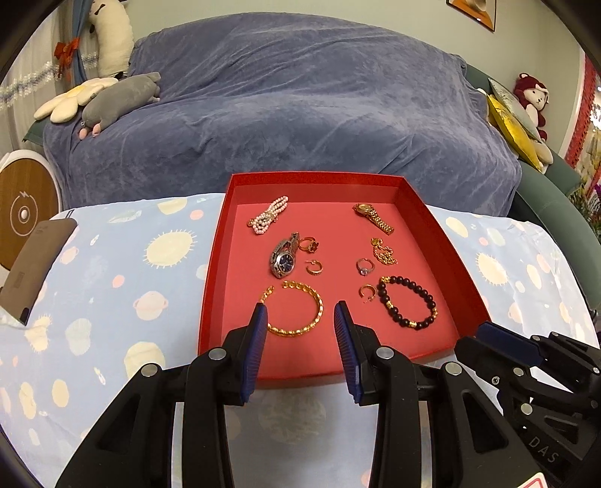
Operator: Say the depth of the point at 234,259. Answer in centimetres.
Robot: 24.6
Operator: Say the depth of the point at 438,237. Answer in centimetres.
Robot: 23.3
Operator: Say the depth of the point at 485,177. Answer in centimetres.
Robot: 72.3
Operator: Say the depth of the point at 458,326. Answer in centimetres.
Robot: 19.5
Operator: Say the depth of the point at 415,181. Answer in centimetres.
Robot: 73.0
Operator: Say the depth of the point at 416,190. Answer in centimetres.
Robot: 74.7
